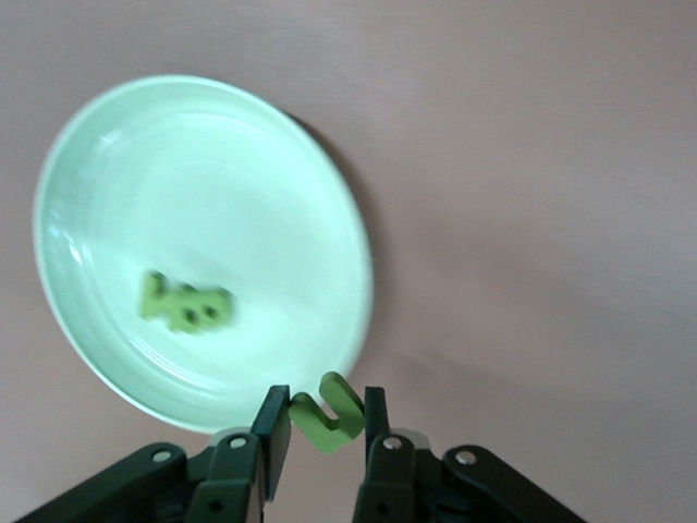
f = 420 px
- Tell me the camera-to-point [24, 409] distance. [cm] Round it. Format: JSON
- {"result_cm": 32}
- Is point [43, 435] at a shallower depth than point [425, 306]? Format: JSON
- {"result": false}
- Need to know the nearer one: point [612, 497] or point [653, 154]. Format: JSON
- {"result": "point [653, 154]"}
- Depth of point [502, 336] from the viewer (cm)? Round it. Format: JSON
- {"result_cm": 23}
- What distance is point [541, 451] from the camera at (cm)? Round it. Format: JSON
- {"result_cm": 24}
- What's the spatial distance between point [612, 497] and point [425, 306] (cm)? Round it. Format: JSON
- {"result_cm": 15}
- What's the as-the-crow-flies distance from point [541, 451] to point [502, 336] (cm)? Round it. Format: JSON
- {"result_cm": 7}
